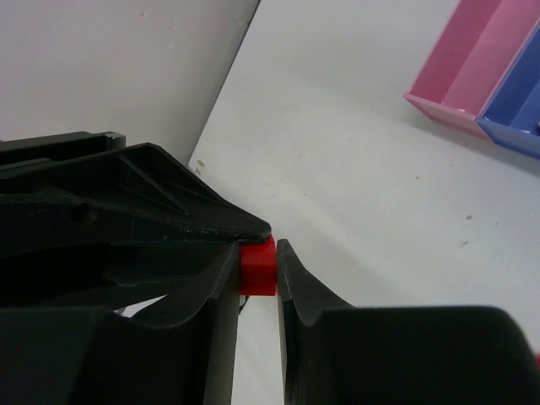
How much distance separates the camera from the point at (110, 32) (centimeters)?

59.6 cm.

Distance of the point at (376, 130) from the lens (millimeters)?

427 mm.

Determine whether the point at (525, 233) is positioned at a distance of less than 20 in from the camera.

Yep.

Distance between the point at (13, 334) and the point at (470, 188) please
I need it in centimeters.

38.7 cm.

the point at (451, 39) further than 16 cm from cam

Yep.

